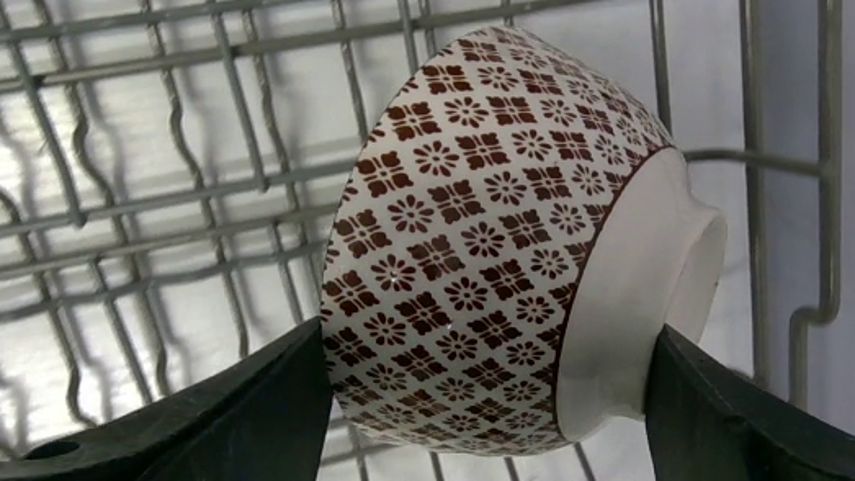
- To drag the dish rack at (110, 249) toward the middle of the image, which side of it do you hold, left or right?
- Right.
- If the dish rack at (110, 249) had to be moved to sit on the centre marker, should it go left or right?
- Right.
